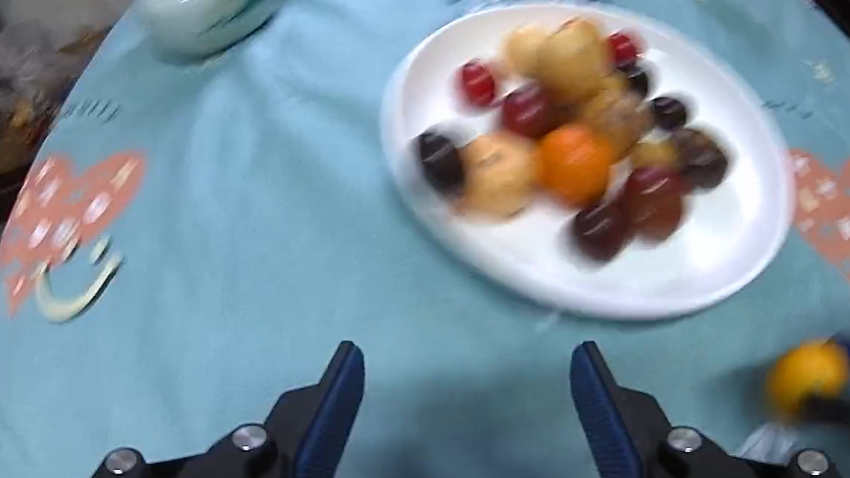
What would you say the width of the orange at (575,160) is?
42 mm
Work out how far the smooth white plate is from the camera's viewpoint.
242 mm
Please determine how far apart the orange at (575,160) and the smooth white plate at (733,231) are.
113 mm
